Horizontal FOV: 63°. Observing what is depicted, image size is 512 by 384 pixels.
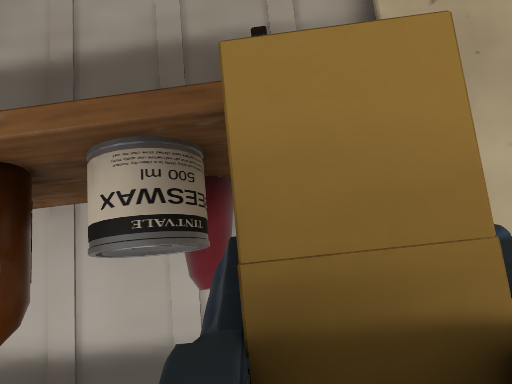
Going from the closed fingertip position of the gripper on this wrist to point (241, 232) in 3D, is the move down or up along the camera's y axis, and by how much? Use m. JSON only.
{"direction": "up", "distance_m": 0.023}

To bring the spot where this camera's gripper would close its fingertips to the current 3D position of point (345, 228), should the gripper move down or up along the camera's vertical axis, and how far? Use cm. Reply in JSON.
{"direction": "up", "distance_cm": 2.5}

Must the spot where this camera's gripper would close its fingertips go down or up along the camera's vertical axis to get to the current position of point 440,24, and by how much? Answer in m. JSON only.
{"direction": "up", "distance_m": 0.091}

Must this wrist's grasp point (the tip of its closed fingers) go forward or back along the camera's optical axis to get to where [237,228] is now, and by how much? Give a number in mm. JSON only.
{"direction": "back", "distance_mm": 70}

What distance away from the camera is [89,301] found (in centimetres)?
52.9

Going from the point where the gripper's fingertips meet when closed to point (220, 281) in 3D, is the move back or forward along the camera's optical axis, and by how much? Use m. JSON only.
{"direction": "back", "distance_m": 0.034}

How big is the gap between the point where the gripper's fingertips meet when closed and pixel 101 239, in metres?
0.147

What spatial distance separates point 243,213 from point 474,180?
71 mm

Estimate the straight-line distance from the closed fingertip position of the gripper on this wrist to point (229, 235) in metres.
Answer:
0.240

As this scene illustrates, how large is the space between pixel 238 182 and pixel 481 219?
74mm

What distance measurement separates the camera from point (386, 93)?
0.134m

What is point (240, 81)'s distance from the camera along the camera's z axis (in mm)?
138

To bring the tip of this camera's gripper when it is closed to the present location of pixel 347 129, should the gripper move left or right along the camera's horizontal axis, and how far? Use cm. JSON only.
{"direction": "right", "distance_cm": 2.9}

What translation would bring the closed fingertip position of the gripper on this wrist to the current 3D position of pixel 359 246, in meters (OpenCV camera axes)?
(0.031, -0.020, -0.074)

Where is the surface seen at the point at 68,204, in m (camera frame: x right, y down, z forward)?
(-0.225, 0.015, 0.499)

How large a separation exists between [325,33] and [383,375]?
108mm

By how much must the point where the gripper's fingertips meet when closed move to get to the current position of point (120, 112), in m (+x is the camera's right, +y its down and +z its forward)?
(-0.091, -0.089, 0.079)

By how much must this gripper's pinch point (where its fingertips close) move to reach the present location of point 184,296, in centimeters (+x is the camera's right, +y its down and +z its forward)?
(-8.8, 9.3, 31.4)

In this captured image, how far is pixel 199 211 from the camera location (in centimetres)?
32.3

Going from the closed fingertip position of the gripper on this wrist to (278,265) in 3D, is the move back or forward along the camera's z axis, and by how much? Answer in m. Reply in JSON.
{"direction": "back", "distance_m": 0.074}
